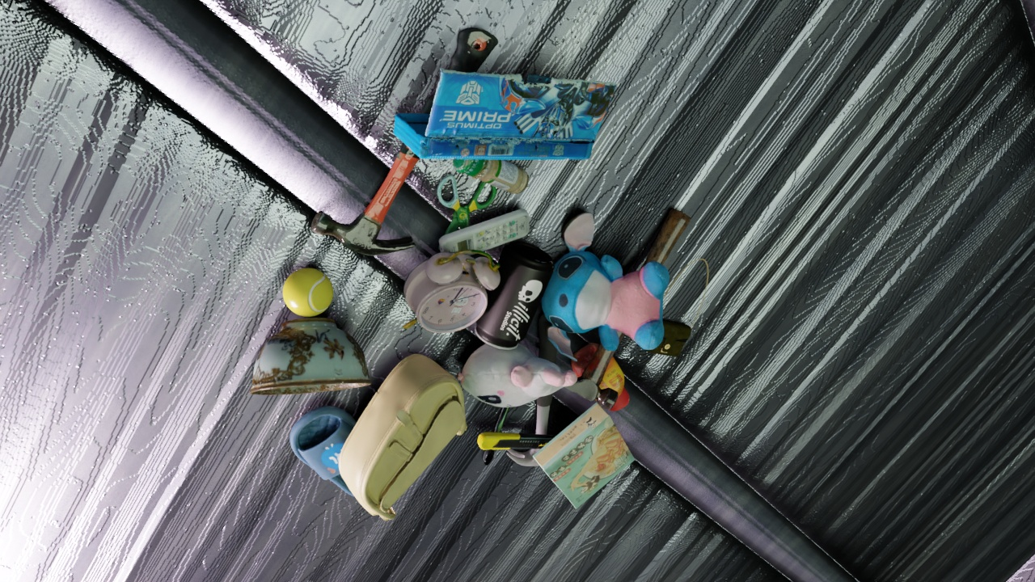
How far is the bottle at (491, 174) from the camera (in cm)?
99.5
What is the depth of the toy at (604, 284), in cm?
110.6
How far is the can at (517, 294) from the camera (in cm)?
109.1
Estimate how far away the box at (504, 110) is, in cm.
90.6
